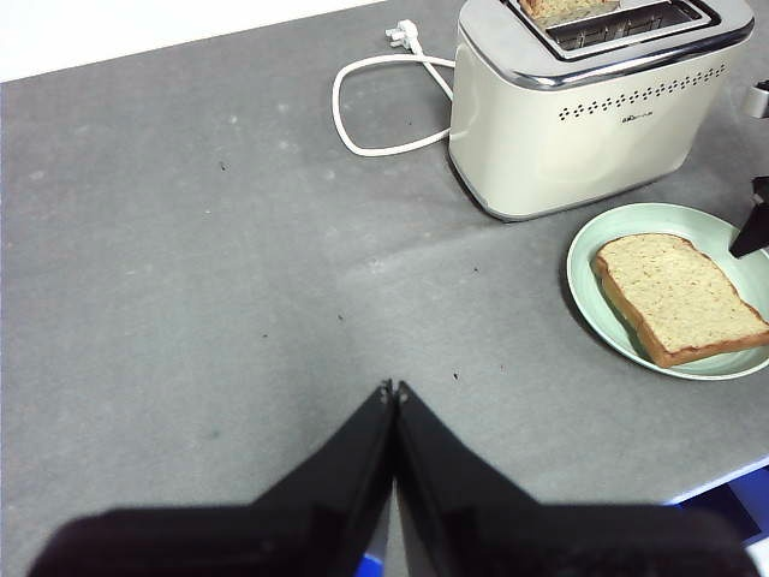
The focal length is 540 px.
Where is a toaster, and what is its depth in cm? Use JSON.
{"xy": [589, 108], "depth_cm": 46.2}
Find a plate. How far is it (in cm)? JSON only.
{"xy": [589, 247], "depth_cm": 54.3}
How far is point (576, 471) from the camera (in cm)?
43.7
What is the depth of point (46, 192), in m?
0.634
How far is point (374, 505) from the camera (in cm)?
9.9
